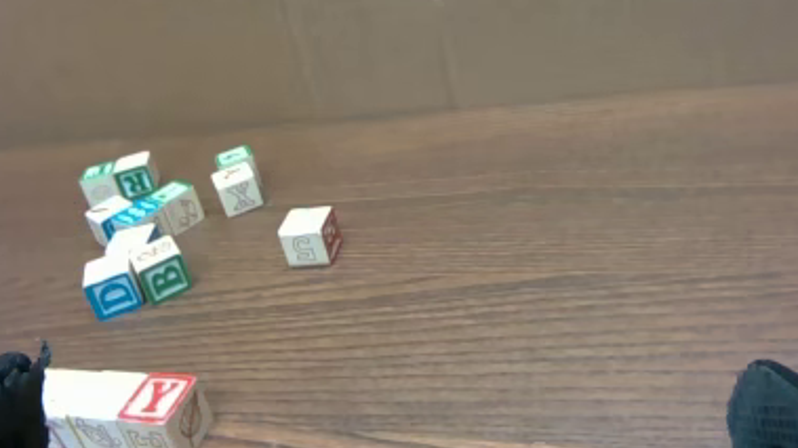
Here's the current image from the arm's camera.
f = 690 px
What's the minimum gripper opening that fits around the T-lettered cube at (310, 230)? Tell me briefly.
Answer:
A grasp on the T-lettered cube at (310, 230) requires a jaw opening of about 40 mm.
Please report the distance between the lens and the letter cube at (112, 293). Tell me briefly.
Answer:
The distance from the camera to the letter cube at (112, 293) is 456 mm.
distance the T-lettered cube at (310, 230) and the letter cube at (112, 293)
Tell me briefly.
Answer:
Going straight from the T-lettered cube at (310, 230) to the letter cube at (112, 293) covers 140 mm.
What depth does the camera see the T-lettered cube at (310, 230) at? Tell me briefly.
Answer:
The z-distance from the camera to the T-lettered cube at (310, 230) is 454 mm.
